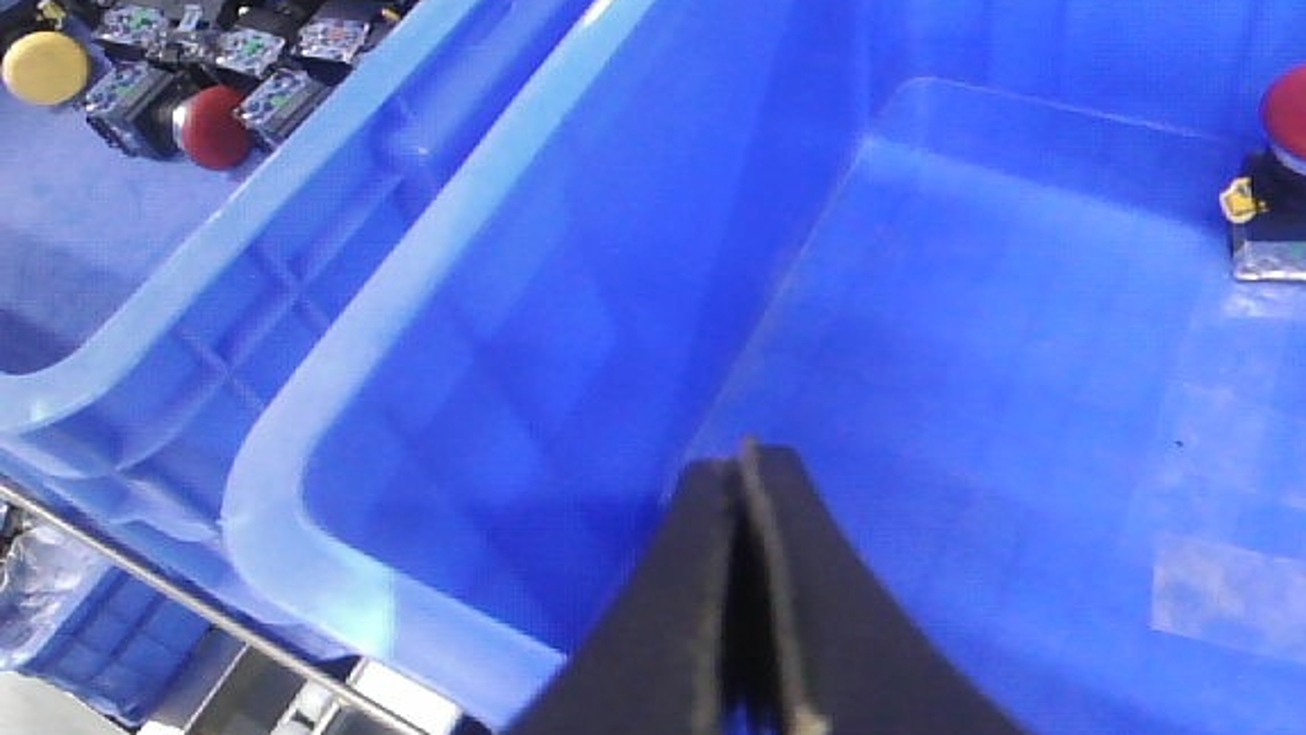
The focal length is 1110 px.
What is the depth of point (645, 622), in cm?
8.2
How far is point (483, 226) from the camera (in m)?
0.240
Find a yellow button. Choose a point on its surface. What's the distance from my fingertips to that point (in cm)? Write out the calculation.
Where the fingertips would meet: pixel (744, 536), depth ≈ 11.7 cm
Yellow button: pixel (42, 69), depth ≈ 54.0 cm
Ahead = object depth − fingertip depth = 54.0 − 11.7 = 42.3 cm
Right of the fingertips ≈ -33.4 cm
Down from the fingertips ≈ -11.0 cm
Distance = √(ahead² + right² + down²) = √(42.3² + (-33.4)² + (-11.0)²) = 55.0 cm
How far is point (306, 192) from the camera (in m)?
0.268
